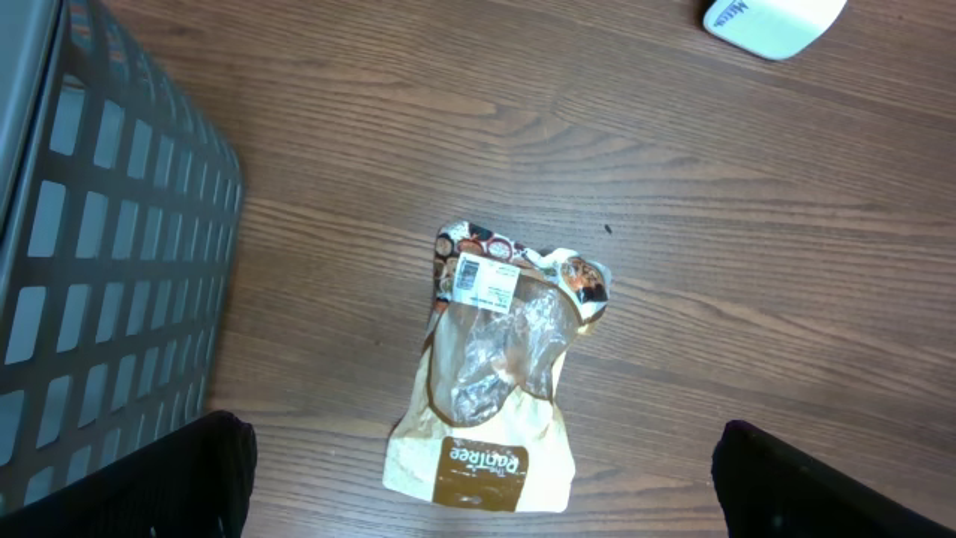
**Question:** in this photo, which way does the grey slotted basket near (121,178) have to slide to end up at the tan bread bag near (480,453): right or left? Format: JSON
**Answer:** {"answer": "right"}

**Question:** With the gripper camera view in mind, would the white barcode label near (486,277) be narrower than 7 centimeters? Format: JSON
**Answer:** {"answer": true}

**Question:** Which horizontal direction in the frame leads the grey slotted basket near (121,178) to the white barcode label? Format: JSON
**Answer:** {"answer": "right"}

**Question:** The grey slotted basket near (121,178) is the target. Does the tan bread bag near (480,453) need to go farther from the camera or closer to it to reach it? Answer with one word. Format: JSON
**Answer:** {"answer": "closer"}

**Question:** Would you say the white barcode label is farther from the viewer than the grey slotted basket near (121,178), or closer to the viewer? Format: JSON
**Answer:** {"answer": "farther"}

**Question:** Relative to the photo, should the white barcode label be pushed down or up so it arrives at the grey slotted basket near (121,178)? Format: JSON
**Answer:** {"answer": "up"}

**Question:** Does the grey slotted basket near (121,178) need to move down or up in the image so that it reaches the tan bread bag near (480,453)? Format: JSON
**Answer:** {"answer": "down"}

